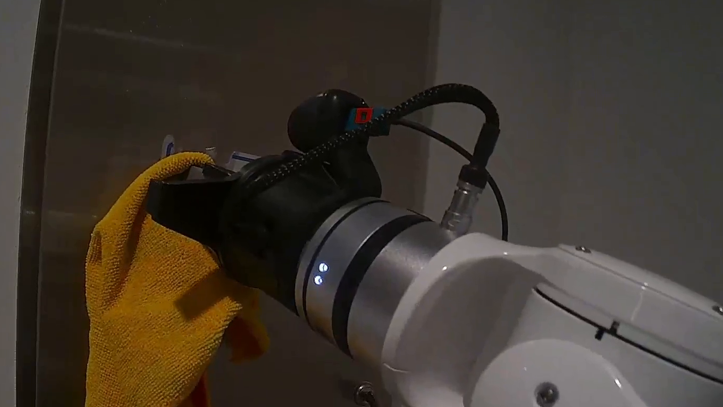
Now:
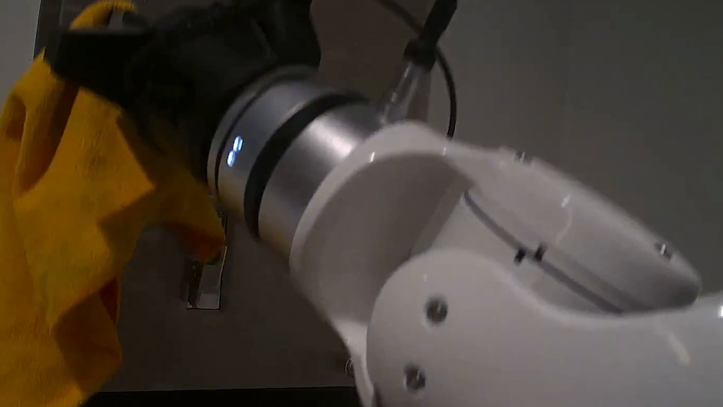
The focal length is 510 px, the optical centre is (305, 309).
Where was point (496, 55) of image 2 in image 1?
[500, 67]
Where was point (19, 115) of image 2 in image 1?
moved
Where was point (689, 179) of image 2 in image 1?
[699, 187]
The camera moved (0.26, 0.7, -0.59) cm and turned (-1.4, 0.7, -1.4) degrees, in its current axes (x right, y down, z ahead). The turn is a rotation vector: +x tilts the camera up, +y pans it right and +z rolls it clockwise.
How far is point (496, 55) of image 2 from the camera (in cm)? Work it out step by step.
In image 1: (500, 67)
Lens distortion: too large to triangulate
Depth by eye ≈ 54.8 cm
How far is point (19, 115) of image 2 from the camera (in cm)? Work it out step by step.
In image 1: it moved, so can't triangulate
Depth by eye ≈ 25.8 cm
